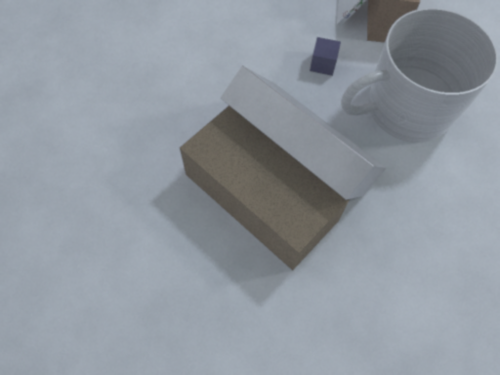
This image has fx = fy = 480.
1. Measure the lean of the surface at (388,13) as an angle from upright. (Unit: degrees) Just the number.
0
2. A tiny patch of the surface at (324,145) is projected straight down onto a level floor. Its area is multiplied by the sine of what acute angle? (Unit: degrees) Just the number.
56
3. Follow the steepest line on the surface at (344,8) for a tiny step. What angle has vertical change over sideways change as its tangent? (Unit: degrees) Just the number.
64
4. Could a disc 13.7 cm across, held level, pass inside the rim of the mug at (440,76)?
No.
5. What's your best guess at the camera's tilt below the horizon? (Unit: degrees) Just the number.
65
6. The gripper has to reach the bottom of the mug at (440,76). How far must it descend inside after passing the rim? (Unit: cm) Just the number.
7.9
